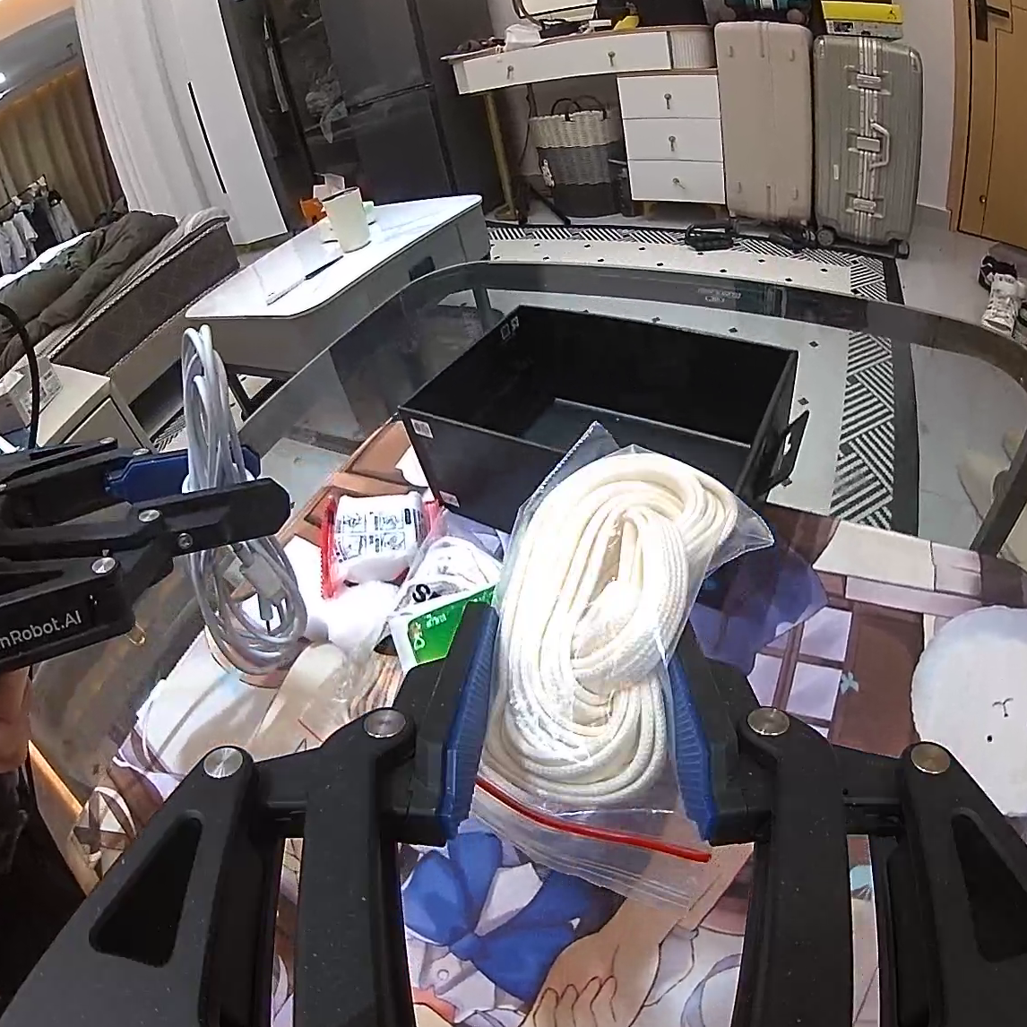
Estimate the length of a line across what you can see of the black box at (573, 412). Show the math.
True span ≈ 19.4 cm
Edges: (408, 432), (793, 386)
Span in the image = sqrt((793 - 408)^2 + (432 - 386)^2) = 388 px
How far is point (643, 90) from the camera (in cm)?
145.7
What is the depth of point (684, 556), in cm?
11.1
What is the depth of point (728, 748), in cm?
7.5
